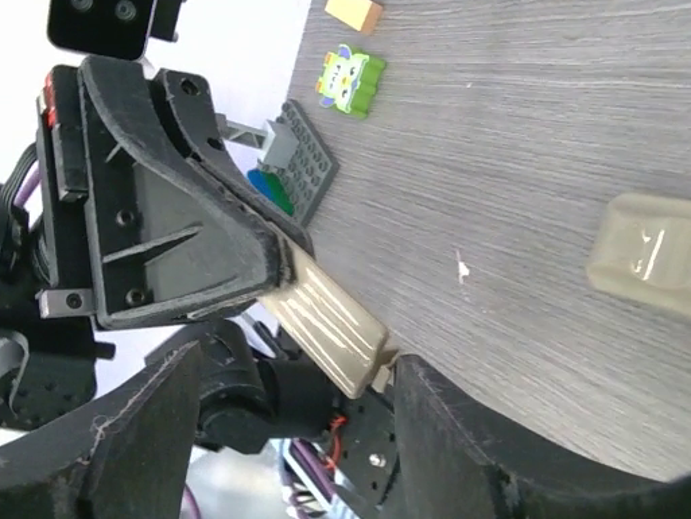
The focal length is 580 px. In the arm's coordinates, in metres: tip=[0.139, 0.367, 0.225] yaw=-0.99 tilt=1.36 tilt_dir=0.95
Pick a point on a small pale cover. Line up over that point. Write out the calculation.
Small pale cover: pixel (325, 328)
Spot straight below the gripper: (329, 369)
Offset right in the image ~ 0.001 m
Offset up in the image ~ 0.011 m
Image right, in the arm's axes = (cos(yaw), sin(yaw)) = (cos(-0.99), sin(-0.99)) = (0.549, -0.836)
Image up, in the arm's axes = (-sin(yaw), cos(yaw)) = (0.836, 0.549)
Move = offset right * image right + offset up * image up = 0.001 * (0.549, -0.836) + 0.011 * (0.836, 0.549) = (0.010, 0.005) m
Target = tip + move = (0.139, 0.367) + (0.010, 0.005) = (0.149, 0.372) m
Length of the move = sqrt(0.010**2 + 0.005**2) = 0.011 m
Lined up before moving (within 0.02 m)? 0.011 < 0.02, so yes
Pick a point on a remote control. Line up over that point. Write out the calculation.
Remote control: pixel (662, 264)
Spot straight below the gripper: (329, 369)
Offset right in the image ~ 0.001 m
Offset up in the image ~ 0.060 m
Image right, in the arm's axes = (cos(yaw), sin(yaw)) = (cos(-0.99), sin(-0.99)) = (0.549, -0.836)
Image up, in the arm's axes = (-sin(yaw), cos(yaw)) = (0.836, 0.549)
Move = offset right * image right + offset up * image up = 0.001 * (0.549, -0.836) + 0.060 * (0.836, 0.549) = (0.051, 0.032) m
Target = tip + move = (0.139, 0.367) + (0.051, 0.032) = (0.190, 0.399) m
Length of the move = sqrt(0.051**2 + 0.032**2) = 0.060 m
Lined up before moving (within 0.02 m)? 0.060 >= 0.02, so no
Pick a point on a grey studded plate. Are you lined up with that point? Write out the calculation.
Grey studded plate: pixel (305, 150)
Spot straight below the gripper: (329, 369)
Offset right in the image ~ -0.298 m
Offset up in the image ~ 0.262 m
Image right, in the arm's axes = (cos(yaw), sin(yaw)) = (cos(-0.99), sin(-0.99)) = (0.549, -0.836)
Image up, in the arm's axes = (-sin(yaw), cos(yaw)) = (0.836, 0.549)
Move = offset right * image right + offset up * image up = -0.298 * (0.549, -0.836) + 0.262 * (0.836, 0.549) = (0.055, 0.393) m
Target = tip + move = (0.139, 0.367) + (0.055, 0.393) = (0.194, 0.760) m
Length of the move = sqrt(0.055**2 + 0.393**2) = 0.397 m
Lined up (within 0.02 m)? 0.397 >= 0.02, so no
